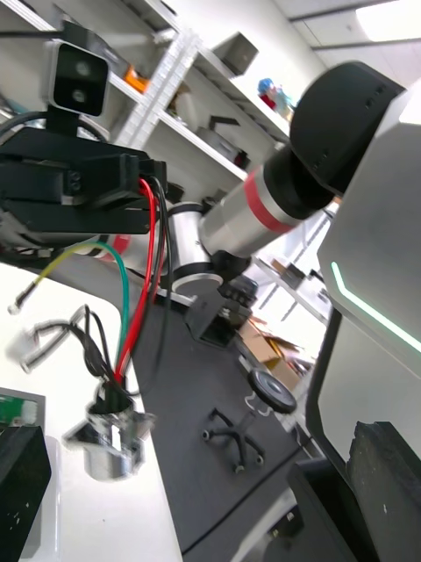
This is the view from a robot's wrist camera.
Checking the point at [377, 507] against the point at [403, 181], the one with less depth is the point at [377, 507].
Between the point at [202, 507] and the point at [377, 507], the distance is 174 centimeters.
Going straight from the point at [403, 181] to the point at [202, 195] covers 302 centimeters.
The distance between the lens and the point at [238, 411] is 236 centimeters.
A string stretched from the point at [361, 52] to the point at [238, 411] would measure 290 centimeters.
